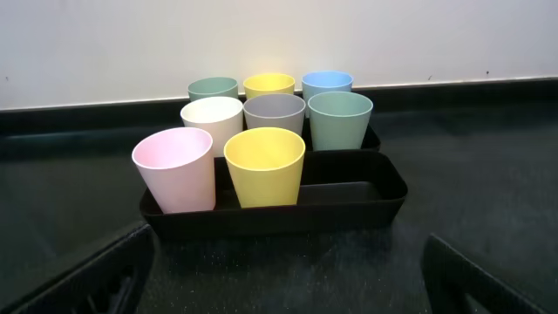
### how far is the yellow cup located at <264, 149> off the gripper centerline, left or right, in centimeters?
2.2 cm to the left.

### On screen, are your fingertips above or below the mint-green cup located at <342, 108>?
Below.

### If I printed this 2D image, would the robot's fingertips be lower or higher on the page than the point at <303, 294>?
Higher.

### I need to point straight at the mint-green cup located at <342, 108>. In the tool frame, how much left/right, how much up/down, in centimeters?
7.1 cm to the right and 3.3 cm down.

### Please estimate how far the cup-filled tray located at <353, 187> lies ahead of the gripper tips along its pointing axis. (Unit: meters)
Approximately 0.228 m.

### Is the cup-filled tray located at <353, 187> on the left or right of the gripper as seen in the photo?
Right.

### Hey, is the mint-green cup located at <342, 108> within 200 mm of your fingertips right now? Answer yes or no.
No.

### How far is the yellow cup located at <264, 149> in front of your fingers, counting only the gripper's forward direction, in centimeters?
Approximately 19.9 cm.

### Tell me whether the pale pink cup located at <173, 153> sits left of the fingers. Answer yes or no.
Yes.

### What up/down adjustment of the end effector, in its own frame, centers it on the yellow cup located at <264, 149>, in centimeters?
5.1 cm down.

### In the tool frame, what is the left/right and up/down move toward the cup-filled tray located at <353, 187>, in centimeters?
8.4 cm to the right and 11.2 cm down.

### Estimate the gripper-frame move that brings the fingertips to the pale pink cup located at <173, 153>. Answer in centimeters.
12.1 cm to the left, 5.8 cm down and 19.6 cm forward.

